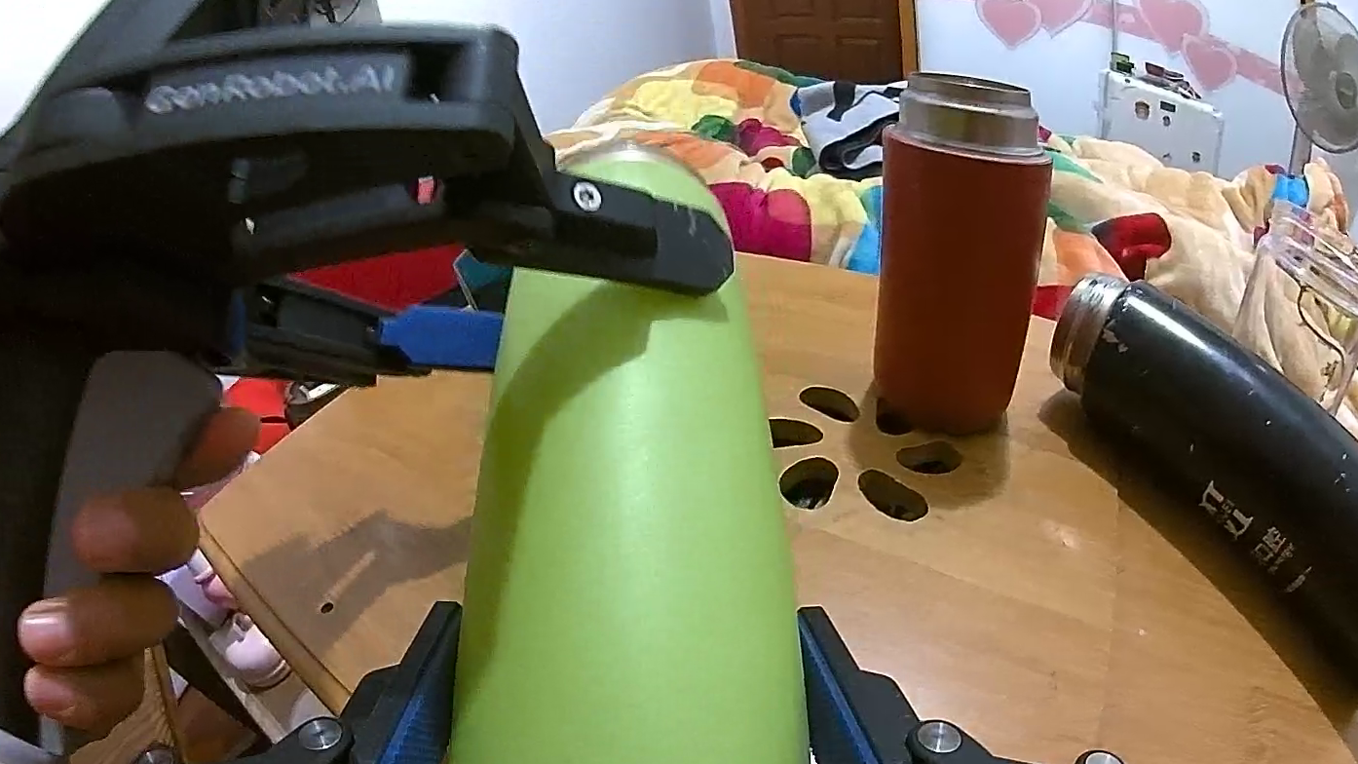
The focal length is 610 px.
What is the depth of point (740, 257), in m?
0.35
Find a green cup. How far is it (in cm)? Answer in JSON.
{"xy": [626, 561], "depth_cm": 9.1}
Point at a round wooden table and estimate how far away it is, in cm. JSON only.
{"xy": [1026, 649], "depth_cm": 13.7}
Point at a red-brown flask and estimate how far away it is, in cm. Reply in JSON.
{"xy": [962, 250], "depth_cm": 15.9}
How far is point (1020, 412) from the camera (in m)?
0.21
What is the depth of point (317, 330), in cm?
14.6
